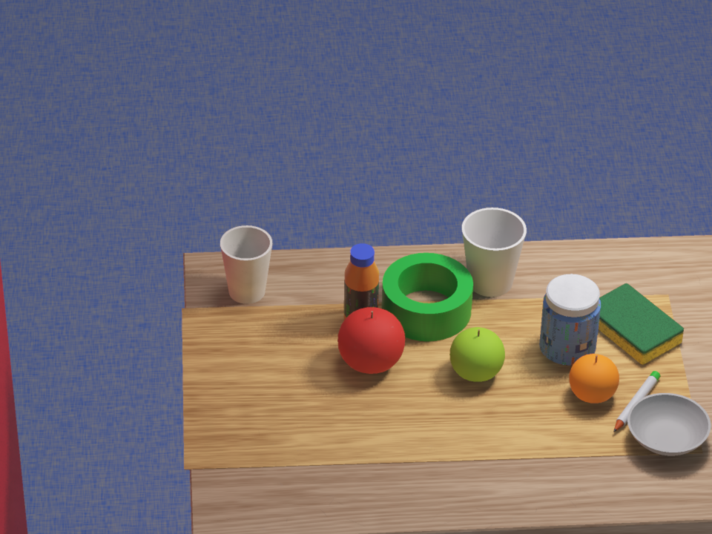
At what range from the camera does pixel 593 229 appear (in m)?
4.613

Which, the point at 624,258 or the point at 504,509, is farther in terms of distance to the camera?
the point at 624,258

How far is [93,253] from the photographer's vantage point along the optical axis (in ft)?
14.909

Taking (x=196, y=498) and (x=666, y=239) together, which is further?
(x=666, y=239)

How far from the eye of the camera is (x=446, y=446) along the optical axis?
3.162m

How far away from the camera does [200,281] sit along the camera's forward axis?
3.377 m

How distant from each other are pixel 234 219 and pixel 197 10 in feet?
2.042

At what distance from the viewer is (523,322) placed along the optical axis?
3327 millimetres

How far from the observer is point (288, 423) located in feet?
10.457

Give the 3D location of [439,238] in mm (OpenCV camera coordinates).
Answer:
(147, -50, 4588)

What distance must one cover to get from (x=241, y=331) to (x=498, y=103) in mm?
1665

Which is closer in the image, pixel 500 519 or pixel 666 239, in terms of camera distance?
pixel 500 519

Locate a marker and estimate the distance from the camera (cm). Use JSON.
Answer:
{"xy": [637, 397], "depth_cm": 321.3}

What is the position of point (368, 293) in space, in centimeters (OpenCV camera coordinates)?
(1.5, 3.3, 326.8)

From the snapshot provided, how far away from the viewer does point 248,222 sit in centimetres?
461.1

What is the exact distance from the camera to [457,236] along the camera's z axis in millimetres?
4593

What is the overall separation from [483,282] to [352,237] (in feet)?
4.111

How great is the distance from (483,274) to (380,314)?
0.179m

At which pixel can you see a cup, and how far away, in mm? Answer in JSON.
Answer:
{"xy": [246, 262], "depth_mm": 3286}
